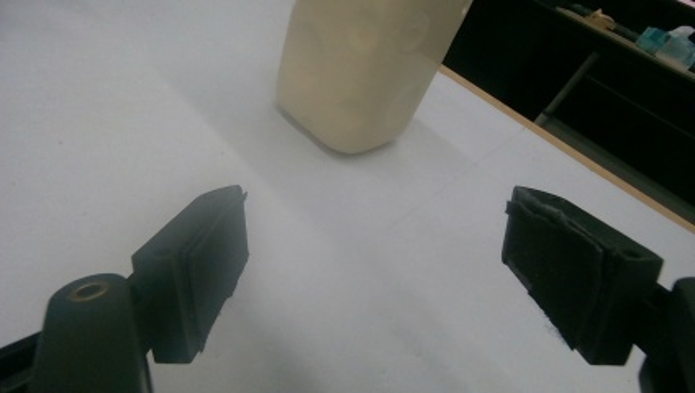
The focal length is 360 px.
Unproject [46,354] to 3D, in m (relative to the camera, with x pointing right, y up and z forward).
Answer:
(-0.040, -0.021, 0.048)

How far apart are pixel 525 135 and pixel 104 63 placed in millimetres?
383

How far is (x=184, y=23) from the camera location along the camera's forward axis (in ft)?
0.992

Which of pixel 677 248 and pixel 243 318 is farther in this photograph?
pixel 677 248

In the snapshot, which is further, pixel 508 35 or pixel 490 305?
pixel 508 35

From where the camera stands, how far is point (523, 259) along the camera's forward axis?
0.298 feet

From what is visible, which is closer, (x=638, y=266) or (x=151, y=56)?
(x=638, y=266)

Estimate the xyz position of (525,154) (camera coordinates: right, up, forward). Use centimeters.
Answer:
(17.4, 4.1, 34.4)

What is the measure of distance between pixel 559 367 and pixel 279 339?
0.454 feet

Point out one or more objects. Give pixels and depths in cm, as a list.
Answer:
- cup [367,66]: 18.9 cm

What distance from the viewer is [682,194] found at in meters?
1.324

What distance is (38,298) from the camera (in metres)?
0.119

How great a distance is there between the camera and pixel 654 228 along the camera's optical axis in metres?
0.320

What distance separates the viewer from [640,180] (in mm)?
1372

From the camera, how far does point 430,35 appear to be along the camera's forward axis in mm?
194

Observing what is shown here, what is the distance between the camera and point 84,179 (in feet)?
0.521

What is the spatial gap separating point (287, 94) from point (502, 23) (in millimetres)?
1613

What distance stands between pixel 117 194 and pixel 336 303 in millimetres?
110
